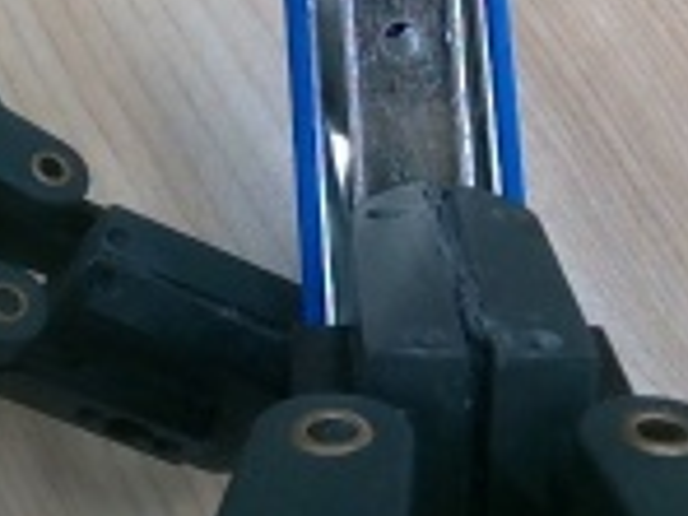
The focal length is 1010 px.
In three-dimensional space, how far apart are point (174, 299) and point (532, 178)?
about 3.2 inches

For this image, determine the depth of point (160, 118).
about 7.2 inches

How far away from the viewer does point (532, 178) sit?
about 6.9 inches

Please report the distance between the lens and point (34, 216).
about 4.6 inches

